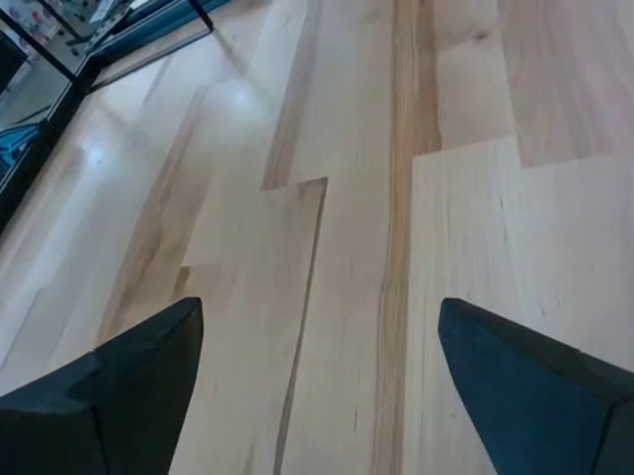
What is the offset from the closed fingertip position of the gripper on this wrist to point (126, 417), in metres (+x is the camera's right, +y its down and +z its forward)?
(-0.031, 0.008, -0.046)

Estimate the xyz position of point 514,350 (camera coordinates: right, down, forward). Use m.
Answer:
(0.035, 0.020, 0.079)

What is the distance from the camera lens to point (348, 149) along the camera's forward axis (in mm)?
228

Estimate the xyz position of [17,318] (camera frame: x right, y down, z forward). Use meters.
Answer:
(-0.219, 0.059, 0.294)

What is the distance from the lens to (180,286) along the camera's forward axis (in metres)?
0.231

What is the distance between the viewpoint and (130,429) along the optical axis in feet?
0.215

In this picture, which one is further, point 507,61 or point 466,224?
point 507,61

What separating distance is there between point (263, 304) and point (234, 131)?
0.473 feet

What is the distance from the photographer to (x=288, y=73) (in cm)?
29.9

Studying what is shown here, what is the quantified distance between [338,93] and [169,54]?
0.261 meters

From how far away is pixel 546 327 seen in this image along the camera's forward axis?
5.51 inches

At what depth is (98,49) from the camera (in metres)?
0.508

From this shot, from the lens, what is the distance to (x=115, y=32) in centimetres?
51.5

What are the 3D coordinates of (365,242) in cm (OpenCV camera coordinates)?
(2.1, 0.2, 19.0)

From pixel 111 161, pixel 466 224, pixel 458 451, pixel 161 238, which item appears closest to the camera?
pixel 458 451

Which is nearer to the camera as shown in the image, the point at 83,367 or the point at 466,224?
the point at 83,367

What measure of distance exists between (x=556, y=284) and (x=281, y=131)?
17.6cm

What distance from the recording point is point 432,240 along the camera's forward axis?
176mm

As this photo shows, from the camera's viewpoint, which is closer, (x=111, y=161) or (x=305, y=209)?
(x=305, y=209)

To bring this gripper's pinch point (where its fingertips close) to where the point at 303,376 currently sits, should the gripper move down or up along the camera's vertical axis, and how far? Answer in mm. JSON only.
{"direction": "down", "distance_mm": 35}

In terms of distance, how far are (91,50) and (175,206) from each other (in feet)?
1.221

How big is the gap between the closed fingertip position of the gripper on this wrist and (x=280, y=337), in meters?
0.078

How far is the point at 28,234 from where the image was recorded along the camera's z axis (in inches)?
14.32

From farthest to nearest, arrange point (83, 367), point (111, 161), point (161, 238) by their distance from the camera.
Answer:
1. point (111, 161)
2. point (161, 238)
3. point (83, 367)

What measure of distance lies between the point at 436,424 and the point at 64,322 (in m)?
0.237

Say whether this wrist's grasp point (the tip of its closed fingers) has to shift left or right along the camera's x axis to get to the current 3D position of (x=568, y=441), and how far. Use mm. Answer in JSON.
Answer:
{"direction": "right", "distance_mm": 37}

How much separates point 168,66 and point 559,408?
44.1cm
